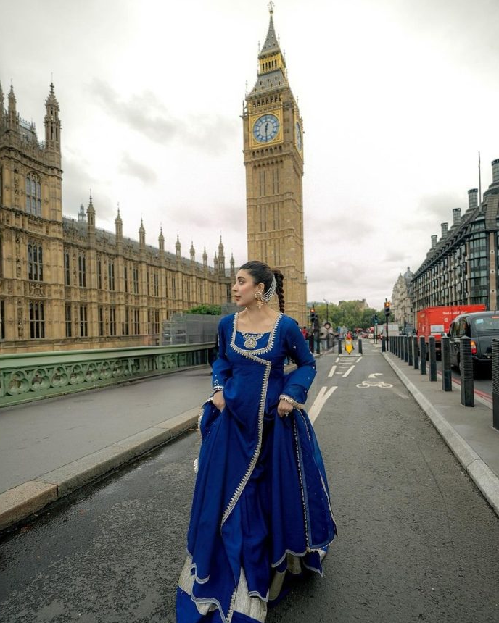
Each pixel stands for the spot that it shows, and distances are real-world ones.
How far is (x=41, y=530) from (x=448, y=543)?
316 centimetres

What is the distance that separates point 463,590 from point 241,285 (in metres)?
2.28

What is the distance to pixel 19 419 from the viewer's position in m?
6.26

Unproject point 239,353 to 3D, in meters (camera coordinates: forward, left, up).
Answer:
(2.44, 0.06, -0.27)

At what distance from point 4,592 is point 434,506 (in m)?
3.32

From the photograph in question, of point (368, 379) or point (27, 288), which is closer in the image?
point (368, 379)

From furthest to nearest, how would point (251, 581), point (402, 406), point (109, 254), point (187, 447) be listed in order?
point (109, 254)
point (402, 406)
point (187, 447)
point (251, 581)

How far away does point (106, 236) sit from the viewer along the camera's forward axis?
43.7m

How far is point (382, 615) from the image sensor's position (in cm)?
207

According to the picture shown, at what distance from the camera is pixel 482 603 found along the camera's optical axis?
7.00ft

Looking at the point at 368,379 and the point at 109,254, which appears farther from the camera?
the point at 109,254

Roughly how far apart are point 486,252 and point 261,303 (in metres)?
63.2

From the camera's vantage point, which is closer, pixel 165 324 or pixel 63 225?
pixel 165 324

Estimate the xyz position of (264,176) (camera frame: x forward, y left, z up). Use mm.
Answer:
(65545, -2628, 24052)

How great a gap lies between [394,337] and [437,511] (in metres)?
22.7

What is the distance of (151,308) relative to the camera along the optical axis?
46.8 meters

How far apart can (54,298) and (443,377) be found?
31178 millimetres

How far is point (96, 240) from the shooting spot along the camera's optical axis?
37454 mm

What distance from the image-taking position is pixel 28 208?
101ft

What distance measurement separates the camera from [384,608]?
7.00 ft

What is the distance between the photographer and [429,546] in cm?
274

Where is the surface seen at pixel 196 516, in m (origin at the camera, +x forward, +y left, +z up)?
(2.21, 0.31, -1.19)

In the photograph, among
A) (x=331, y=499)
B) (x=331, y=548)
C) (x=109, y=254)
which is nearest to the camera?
(x=331, y=548)
